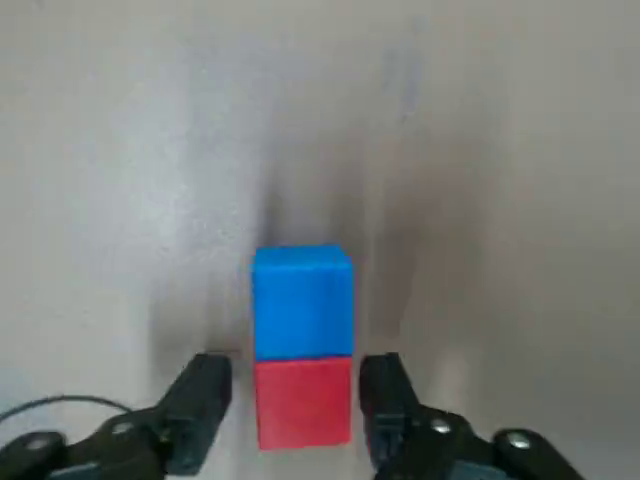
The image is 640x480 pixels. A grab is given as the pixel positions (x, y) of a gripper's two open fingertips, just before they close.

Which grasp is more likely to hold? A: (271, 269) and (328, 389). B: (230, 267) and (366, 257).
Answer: B

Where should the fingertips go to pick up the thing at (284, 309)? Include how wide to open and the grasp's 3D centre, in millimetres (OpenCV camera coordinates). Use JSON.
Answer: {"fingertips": [[229, 334], [369, 328]], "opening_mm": 58, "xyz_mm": [-9, 36, 160]}

